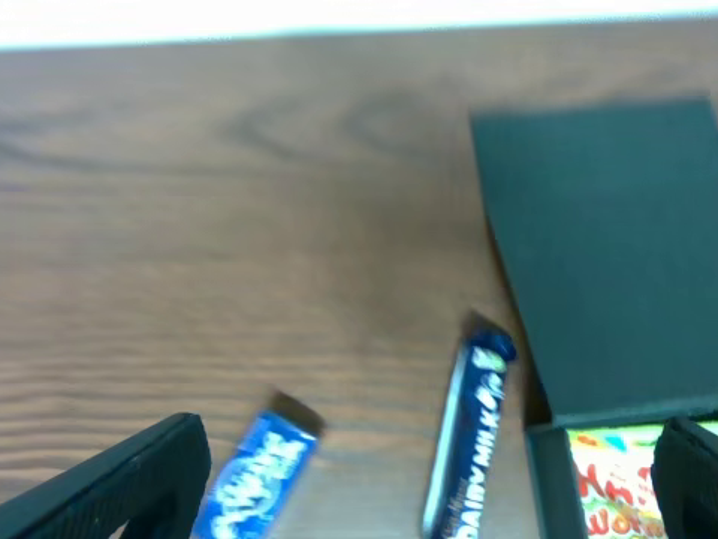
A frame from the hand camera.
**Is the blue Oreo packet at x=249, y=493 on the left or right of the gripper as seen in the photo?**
Left

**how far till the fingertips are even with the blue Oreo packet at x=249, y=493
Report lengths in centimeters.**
About 12.2 centimeters

